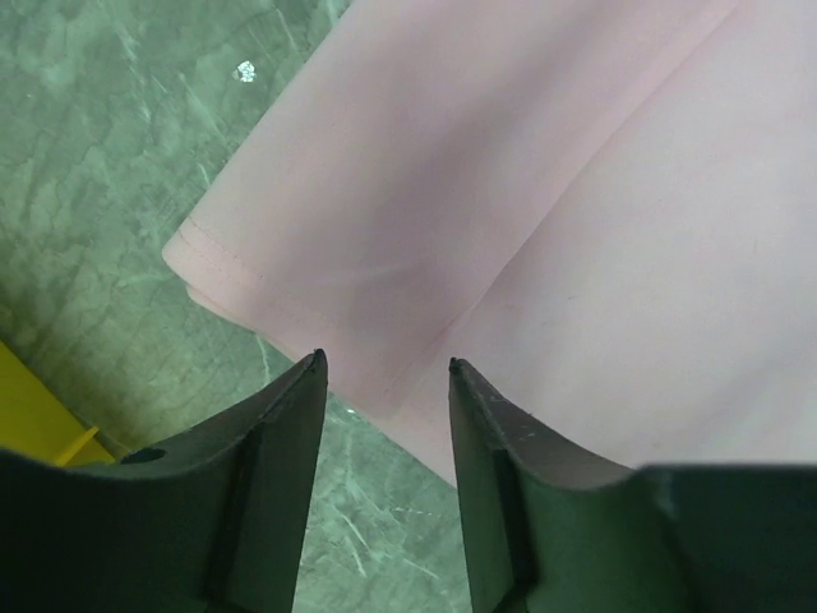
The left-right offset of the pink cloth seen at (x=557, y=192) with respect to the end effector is 59mm to the right.
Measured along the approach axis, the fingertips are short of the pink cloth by 66mm.
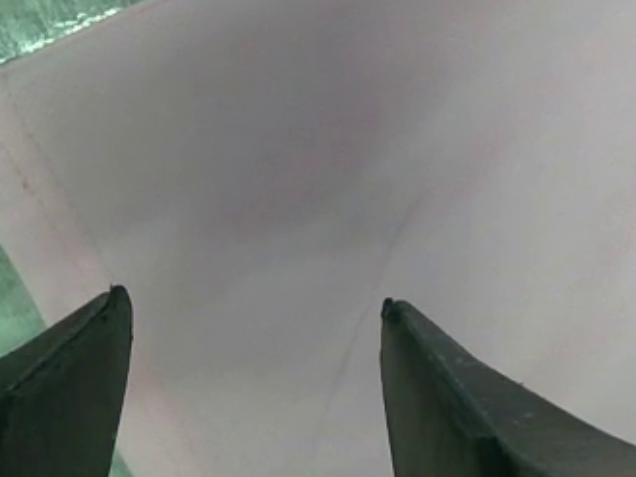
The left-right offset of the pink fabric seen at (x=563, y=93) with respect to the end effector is 76mm to the right.
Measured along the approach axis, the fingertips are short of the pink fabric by 67mm.
